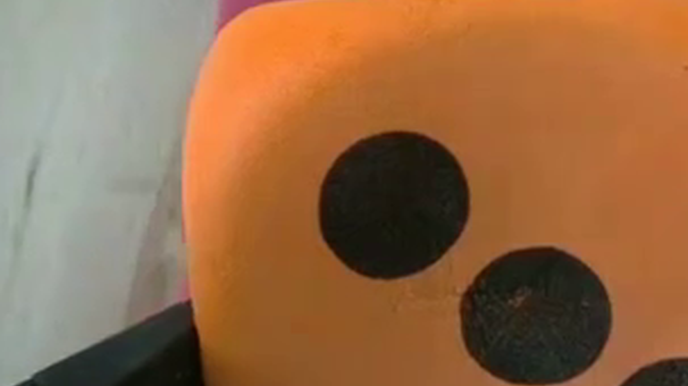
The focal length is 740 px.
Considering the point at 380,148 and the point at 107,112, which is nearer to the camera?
the point at 380,148

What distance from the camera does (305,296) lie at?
0.283 feet

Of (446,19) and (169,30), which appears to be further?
(169,30)

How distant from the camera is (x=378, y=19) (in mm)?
82

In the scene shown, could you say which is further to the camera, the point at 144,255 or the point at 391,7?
the point at 144,255

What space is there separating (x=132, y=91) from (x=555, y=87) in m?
0.174

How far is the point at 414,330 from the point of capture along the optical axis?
8.6 centimetres

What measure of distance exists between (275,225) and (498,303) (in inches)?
1.07

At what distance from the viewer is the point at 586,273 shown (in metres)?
0.083

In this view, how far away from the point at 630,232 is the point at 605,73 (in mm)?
19

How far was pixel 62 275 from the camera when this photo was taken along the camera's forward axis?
22.4 cm

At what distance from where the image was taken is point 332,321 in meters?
0.087

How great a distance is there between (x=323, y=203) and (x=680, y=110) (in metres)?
0.041

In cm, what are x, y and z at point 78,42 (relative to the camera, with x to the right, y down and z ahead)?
(-7.8, -4.5, 23.1)

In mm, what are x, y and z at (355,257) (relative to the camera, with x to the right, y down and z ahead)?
(2, 7, 85)

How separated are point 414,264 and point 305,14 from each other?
31 mm

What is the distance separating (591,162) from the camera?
0.080m

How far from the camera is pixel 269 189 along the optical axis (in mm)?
84

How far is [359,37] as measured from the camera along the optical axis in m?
0.082

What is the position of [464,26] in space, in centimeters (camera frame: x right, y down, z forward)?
(1.3, -1.8, 8.0)

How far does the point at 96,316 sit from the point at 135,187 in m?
0.039
